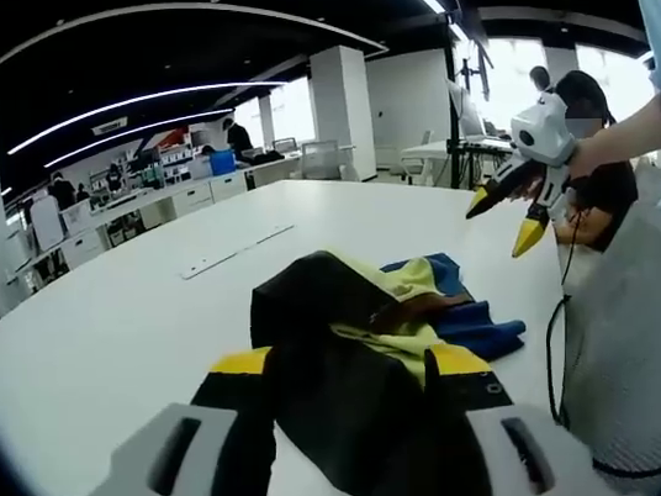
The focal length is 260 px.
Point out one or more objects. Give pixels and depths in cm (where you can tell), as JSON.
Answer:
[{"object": "white table", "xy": [126, 322]}, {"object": "crumpled garment", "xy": [366, 336], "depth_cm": 22.4}, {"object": "thin pale strip", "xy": [229, 253], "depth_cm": 52.3}]

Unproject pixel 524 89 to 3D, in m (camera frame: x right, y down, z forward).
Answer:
(3.224, -2.669, 2.832)

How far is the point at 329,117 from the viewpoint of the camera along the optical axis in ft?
13.832

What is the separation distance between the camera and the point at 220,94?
17.371ft

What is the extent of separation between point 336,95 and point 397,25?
1.705 meters

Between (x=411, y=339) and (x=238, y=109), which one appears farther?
(x=238, y=109)

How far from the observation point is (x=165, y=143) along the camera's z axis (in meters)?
5.222

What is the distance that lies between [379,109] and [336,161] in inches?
107.93

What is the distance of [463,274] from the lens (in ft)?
1.113

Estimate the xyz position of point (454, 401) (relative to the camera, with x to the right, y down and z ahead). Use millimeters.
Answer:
(40, 51, 67)

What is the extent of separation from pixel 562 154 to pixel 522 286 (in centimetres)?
18.4

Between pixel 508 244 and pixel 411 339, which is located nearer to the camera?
pixel 411 339

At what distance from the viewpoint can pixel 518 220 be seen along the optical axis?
47.5 centimetres

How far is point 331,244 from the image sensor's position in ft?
1.631

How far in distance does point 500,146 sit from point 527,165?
0.643 metres

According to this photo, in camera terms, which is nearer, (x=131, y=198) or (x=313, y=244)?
(x=313, y=244)

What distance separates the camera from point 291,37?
10.435 ft

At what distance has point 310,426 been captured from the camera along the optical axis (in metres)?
0.169
